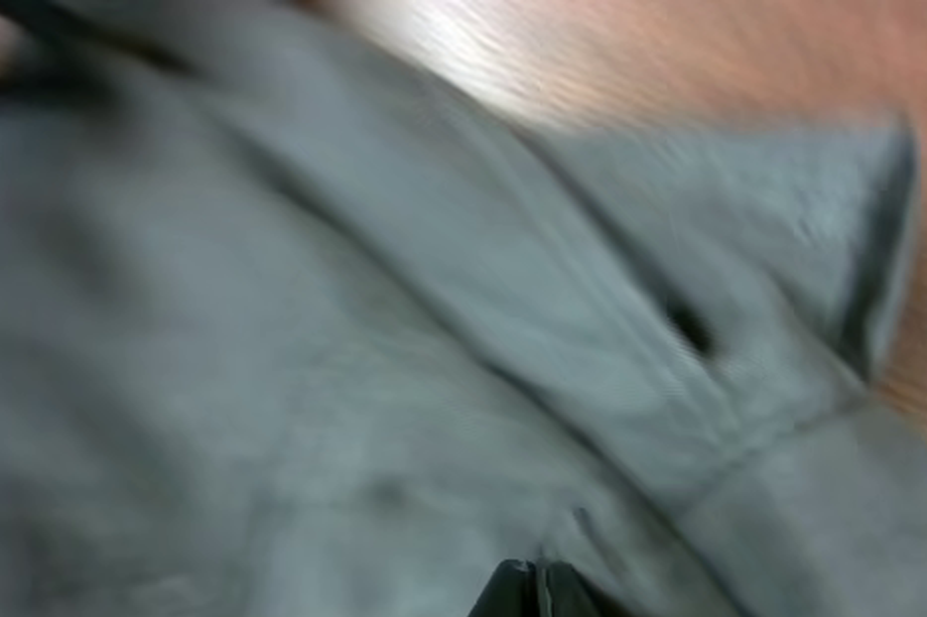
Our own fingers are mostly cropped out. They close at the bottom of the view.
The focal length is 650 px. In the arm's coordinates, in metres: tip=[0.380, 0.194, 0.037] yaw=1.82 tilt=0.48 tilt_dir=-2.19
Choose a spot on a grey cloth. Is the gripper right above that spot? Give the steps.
Grey cloth: at (362, 344)
Where the gripper would land: (599, 508)
Error right in the picture ≈ -0.060 m
Error up in the picture ≈ 0.034 m
Picture right, in the arm's axes = (cos(yaw), sin(yaw)) = (cos(1.82), sin(1.82)) = (-0.247, 0.969)
Picture up, in the arm's axes = (-sin(yaw), cos(yaw)) = (-0.969, -0.247)
Move = error right × picture right + error up × picture up = -0.060 × (-0.247, 0.969) + 0.034 × (-0.969, -0.247) = (-0.018, -0.067) m
New position = tip + move = (0.380, 0.194) + (-0.018, -0.067) = (0.362, 0.127) m
Distance to move = √((-0.018)² + (-0.067)²) = 0.069 m
Lined up (within 0.02 m)? 0.069 ≥ 0.02, so no
